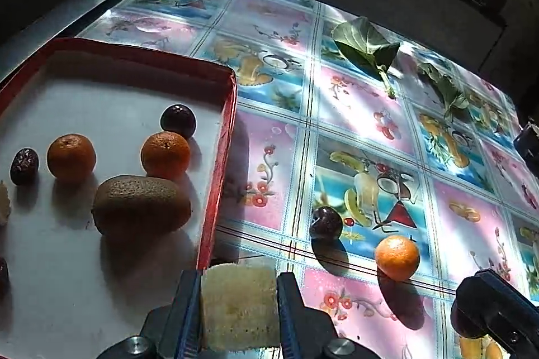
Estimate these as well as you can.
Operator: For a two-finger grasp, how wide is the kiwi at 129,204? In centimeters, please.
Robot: 3.3
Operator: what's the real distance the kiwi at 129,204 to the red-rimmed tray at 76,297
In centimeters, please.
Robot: 6.7
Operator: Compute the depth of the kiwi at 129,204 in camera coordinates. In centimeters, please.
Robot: 18.8
